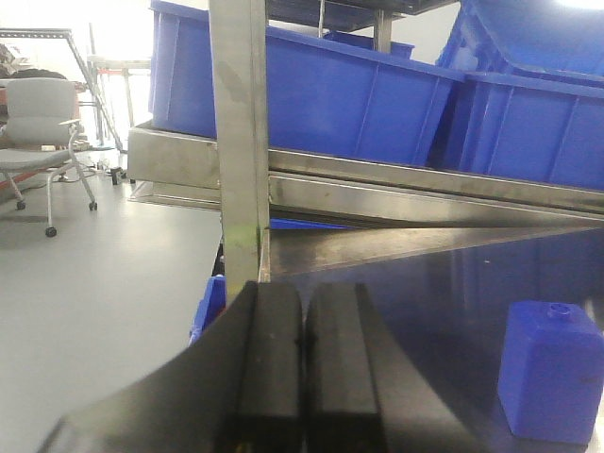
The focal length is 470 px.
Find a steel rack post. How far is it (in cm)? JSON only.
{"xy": [238, 142], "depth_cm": 57.9}
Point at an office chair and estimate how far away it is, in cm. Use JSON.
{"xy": [37, 124], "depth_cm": 271.0}
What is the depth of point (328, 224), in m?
0.634
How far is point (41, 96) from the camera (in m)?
2.778
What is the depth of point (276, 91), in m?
0.683
